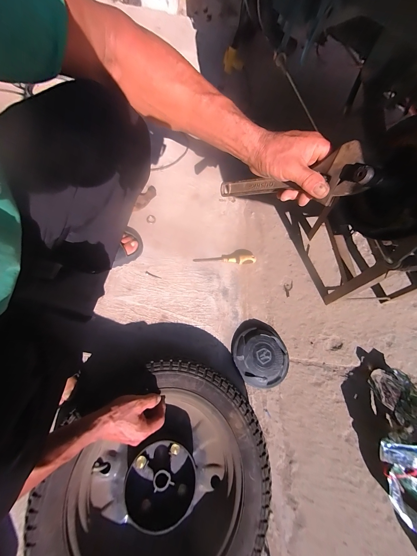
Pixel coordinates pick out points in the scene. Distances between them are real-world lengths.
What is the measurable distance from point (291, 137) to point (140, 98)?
0.724 feet

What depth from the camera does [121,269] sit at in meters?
0.620

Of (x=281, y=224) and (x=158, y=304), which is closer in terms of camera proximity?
(x=158, y=304)

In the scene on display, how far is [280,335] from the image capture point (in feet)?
2.132

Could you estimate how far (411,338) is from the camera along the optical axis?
63.2 centimetres

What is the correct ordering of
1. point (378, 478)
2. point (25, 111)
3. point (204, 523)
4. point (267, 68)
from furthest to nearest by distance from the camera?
point (267, 68)
point (378, 478)
point (204, 523)
point (25, 111)

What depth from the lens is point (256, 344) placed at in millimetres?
596

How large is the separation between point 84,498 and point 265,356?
20.52 inches

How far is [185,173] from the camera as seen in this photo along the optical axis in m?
0.823

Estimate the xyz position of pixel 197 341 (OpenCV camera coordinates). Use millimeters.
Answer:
(-31, 177, 586)

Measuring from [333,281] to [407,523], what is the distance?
0.585 m

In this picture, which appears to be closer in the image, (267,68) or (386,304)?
(386,304)

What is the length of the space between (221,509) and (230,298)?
474 millimetres

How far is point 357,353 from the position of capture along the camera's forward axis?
0.621 metres

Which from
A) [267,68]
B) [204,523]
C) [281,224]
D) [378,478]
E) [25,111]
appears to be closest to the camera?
[25,111]

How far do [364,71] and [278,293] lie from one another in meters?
0.537

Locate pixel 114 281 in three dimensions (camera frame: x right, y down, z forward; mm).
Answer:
(-271, 10, 602)

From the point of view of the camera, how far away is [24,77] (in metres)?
0.221

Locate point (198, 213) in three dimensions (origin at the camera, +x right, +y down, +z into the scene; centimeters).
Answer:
(-3.7, -23.7, 76.3)

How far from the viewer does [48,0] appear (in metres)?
0.188

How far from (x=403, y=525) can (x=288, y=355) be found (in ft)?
1.331

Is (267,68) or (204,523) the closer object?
(204,523)

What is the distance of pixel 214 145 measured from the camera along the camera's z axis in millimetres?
330
